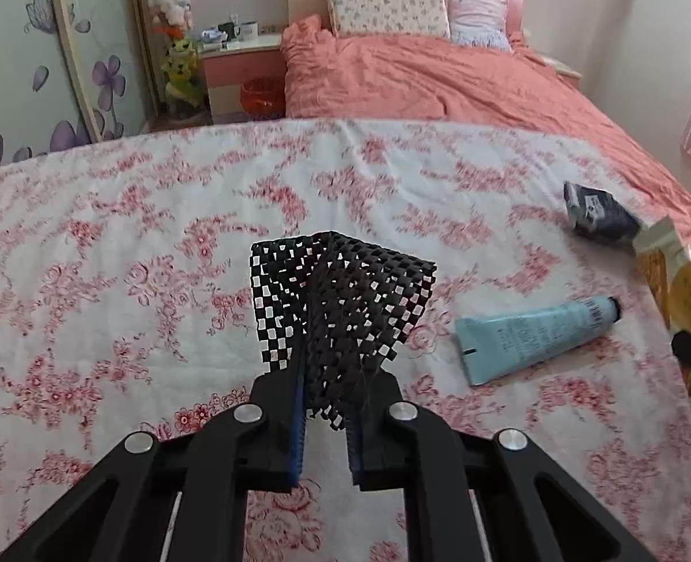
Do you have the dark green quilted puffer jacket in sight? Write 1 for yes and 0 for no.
0
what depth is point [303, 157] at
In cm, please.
roughly 29.0 cm
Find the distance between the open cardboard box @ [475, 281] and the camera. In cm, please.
not in this picture
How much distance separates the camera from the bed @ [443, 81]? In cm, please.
roughly 118.2 cm
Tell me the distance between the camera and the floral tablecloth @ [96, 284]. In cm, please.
roughly 19.2 cm
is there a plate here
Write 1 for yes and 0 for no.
0
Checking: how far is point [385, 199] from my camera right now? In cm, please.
roughly 25.7 cm
